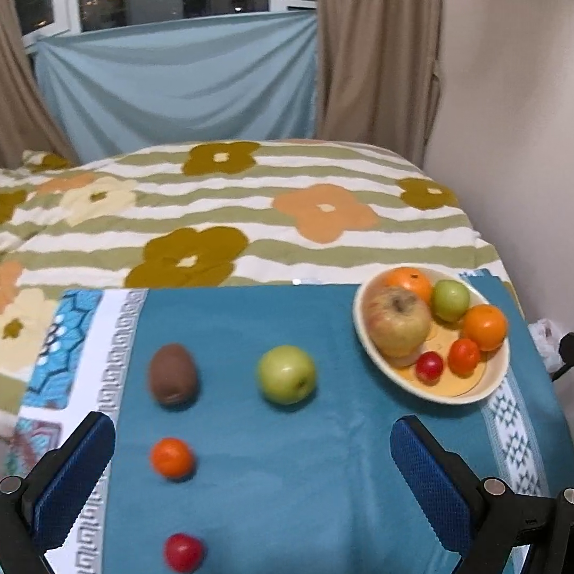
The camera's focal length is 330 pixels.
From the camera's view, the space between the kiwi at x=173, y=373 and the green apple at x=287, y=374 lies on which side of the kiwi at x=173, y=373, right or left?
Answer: right
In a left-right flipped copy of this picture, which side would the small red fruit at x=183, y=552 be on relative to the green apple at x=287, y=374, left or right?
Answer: right
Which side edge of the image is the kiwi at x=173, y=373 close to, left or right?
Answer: left
